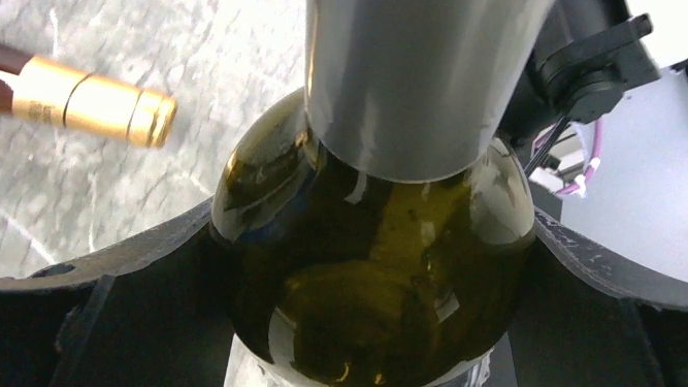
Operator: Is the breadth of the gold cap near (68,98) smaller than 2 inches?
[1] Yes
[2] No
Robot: [1] Yes
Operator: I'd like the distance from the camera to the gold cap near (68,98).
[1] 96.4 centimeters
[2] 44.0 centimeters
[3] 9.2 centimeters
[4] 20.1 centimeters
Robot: [4] 20.1 centimeters
